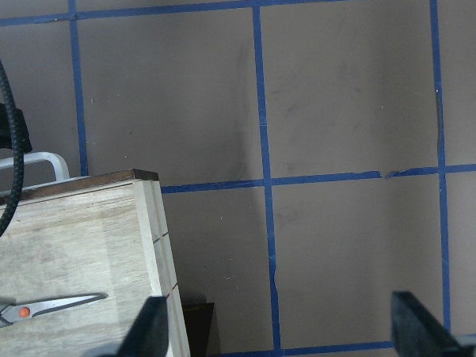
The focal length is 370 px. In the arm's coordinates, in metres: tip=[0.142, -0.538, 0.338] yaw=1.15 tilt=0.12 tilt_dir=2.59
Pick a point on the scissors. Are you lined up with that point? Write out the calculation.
Scissors: at (7, 313)
Where the gripper would land: (257, 214)
Offset right in the image ~ -0.255 m
Offset up in the image ~ -0.080 m
Image right, in the arm's axes = (cos(yaw), sin(yaw)) = (cos(1.15), sin(1.15)) = (0.408, 0.913)
Image up, in the arm's axes = (-sin(yaw), cos(yaw)) = (-0.913, 0.408)
Move = offset right * image right + offset up * image up = -0.255 * (0.408, 0.913) + (-0.080) * (-0.913, 0.408) = (-0.031, -0.265) m
Goal = tip + move = (0.142, -0.538) + (-0.031, -0.265) = (0.111, -0.803) m
Distance to move = sqrt((-0.031)**2 + (-0.265)**2) = 0.267 m
Lined up (within 0.02 m)? 0.267 >= 0.02, so no
